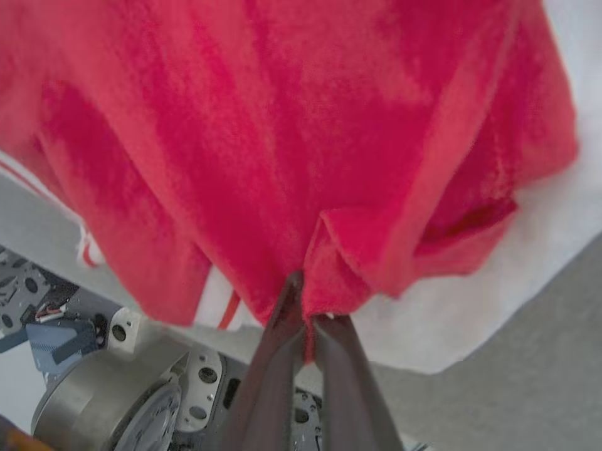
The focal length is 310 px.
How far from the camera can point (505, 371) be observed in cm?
11.2

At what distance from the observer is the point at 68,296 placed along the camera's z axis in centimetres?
42.5

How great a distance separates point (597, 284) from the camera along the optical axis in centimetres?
9.4

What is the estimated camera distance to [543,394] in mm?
110

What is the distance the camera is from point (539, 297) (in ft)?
0.33

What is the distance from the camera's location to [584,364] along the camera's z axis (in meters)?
0.10

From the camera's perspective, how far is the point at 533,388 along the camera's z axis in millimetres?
111

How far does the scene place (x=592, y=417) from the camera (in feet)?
0.35
